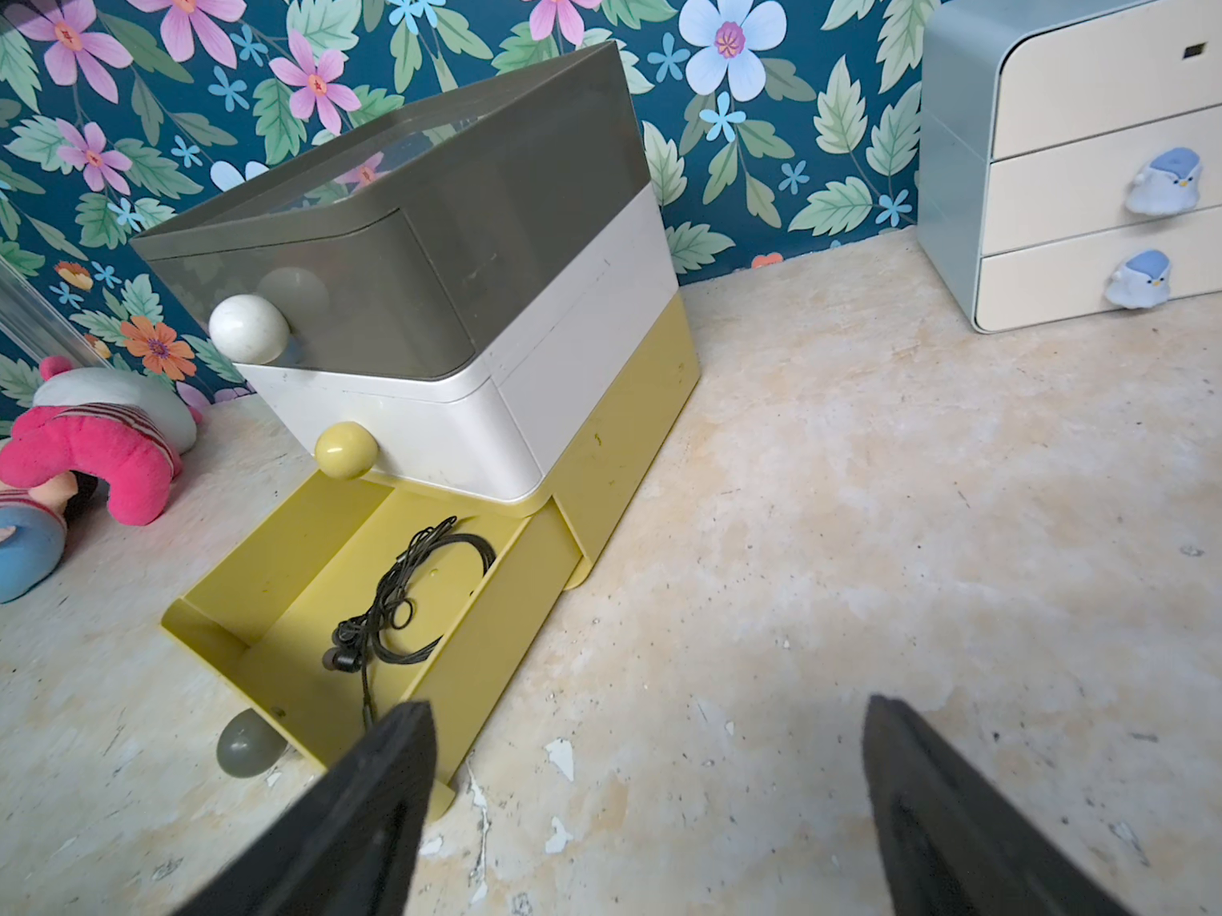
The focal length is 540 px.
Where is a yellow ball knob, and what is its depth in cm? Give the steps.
Location: (344, 447)
Edges: (324, 473), (367, 430)
Apparent size = √((367 - 324)² + (473 - 430)²) = 61 px
Physical size ≈ 2.9 cm
Distance = focal length · physical size / apparent size = 540 · 2.9 / 61 = 25.7 cm
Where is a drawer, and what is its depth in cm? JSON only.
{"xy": [1123, 53], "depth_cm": 26.7}
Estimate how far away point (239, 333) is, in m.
0.228
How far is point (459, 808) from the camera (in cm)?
24.3
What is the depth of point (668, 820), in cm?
21.6
